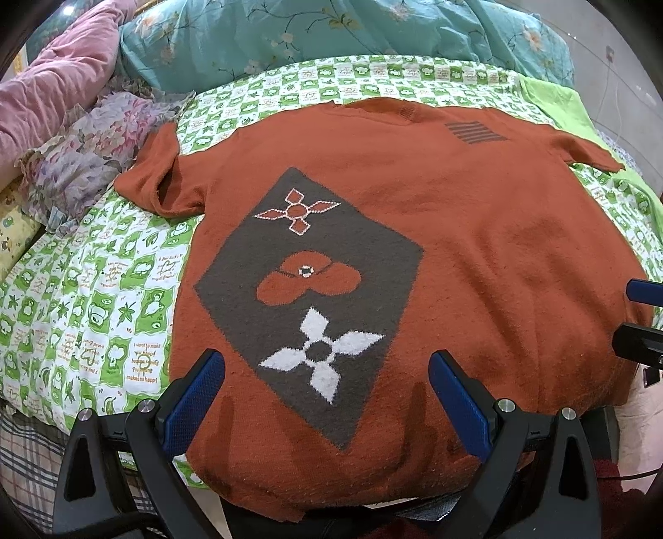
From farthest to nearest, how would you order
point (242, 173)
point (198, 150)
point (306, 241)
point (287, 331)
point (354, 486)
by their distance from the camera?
point (198, 150) > point (242, 173) > point (306, 241) > point (287, 331) > point (354, 486)

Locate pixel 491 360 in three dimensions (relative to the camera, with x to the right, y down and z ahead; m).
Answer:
(0.103, 0.051, 0.130)

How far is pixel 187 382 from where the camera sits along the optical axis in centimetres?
8.1

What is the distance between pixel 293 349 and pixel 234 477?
90 mm

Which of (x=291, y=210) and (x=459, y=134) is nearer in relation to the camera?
(x=291, y=210)

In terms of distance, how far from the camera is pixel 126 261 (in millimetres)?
220

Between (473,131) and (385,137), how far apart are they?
15.7 cm

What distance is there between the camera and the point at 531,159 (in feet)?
0.79

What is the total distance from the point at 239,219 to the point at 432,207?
0.18 m

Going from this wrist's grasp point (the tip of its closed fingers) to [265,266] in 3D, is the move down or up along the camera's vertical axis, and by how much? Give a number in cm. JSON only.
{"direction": "up", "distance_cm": 4.4}

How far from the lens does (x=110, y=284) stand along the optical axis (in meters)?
0.20

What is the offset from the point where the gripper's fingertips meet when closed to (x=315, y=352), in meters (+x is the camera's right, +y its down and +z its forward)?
(-0.006, 0.008, 0.015)

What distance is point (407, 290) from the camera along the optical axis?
0.16m

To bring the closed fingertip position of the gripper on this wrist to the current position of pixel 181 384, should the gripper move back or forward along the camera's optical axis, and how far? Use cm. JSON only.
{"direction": "back", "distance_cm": 5.1}

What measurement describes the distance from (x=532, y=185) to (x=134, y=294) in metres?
0.44

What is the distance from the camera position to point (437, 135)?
0.30 meters

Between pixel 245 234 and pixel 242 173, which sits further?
pixel 242 173

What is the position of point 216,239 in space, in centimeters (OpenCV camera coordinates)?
(-9.6, -3.5, 20.9)

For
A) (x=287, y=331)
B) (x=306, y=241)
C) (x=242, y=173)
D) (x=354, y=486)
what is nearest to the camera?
(x=354, y=486)

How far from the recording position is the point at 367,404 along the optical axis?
0.13m

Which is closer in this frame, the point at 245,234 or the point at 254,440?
the point at 254,440

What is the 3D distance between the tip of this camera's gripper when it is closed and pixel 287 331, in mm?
34

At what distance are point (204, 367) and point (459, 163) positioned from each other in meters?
0.31

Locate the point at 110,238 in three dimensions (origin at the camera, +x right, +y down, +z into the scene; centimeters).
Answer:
(-29.5, -5.6, 25.2)

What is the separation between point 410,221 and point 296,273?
10.4cm

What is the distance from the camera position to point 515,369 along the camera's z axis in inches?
4.83

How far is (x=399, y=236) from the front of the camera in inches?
7.62
